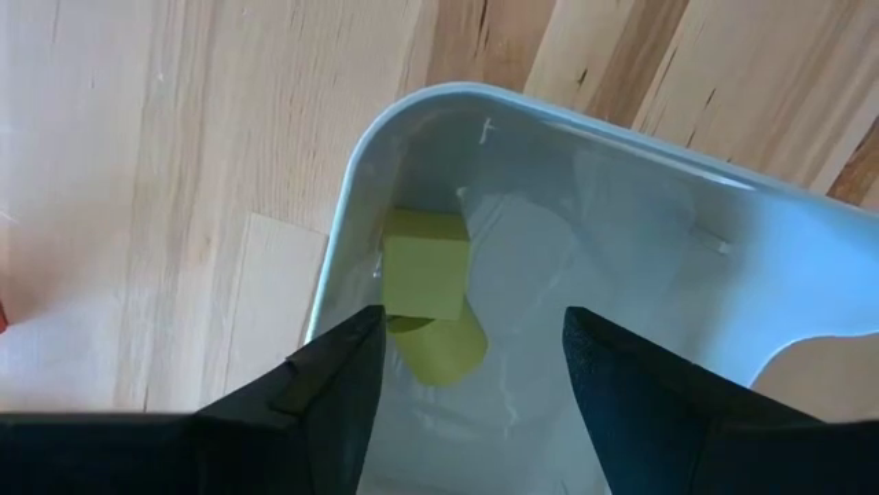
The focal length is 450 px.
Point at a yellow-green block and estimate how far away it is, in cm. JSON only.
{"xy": [426, 239], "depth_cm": 14.5}
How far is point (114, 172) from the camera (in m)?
0.171
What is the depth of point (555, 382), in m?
0.200
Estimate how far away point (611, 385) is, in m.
0.083
